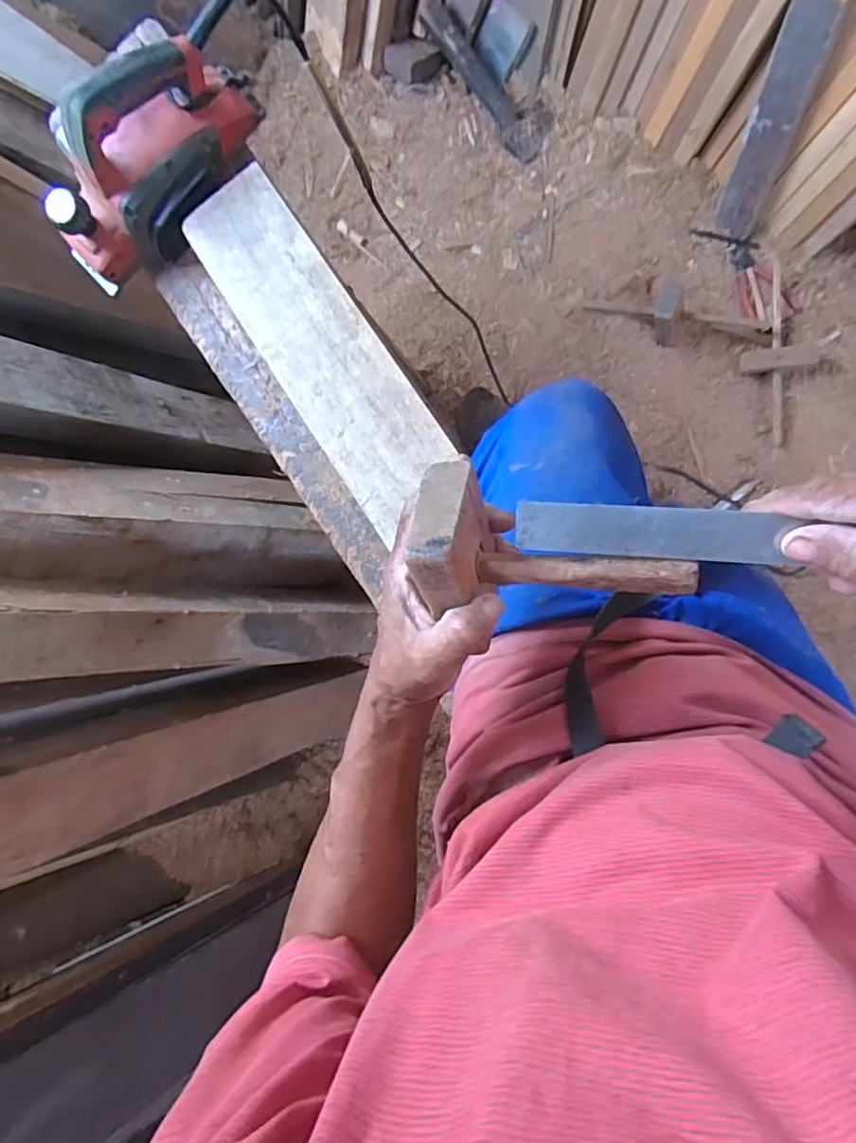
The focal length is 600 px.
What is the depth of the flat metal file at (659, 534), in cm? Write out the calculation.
Edge pixels: (515, 514), (800, 527)
Real size across the view ≈ 15.5 cm
Size in pixels = √((800 − 515)² + (527 − 514)²) = 285 px
Depth = focal length × real size / size in pixels = 600 × 15.5 / 285 = 32.6 cm
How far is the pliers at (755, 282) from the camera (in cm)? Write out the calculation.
Edge pixels: (743, 244), (761, 324)
Real size across the view ≈ 16.3 cm
Size in pixels = √((761 − 743)² + (324 − 244)²) = 82 px
Depth = focal length × real size / size in pixels = 600 × 16.3 / 82 = 119.3 cm
